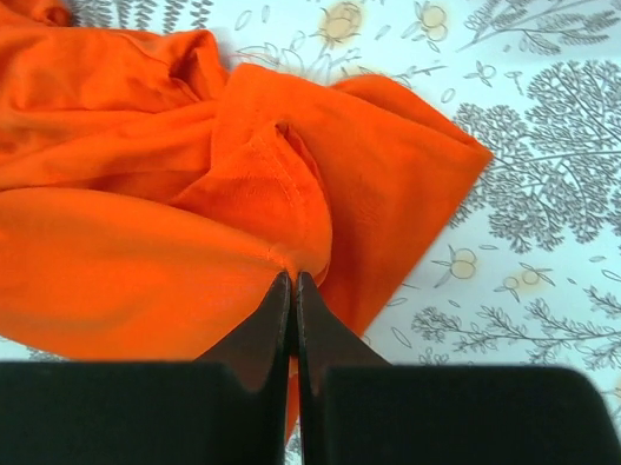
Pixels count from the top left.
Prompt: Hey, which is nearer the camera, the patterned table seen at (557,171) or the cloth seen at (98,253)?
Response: The patterned table is closer to the camera.

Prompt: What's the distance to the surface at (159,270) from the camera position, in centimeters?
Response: Estimated at 23.8 cm.

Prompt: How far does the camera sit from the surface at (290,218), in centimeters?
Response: That's 20.9 cm.

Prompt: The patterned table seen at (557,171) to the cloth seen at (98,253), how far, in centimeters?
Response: Approximately 23.5 cm.

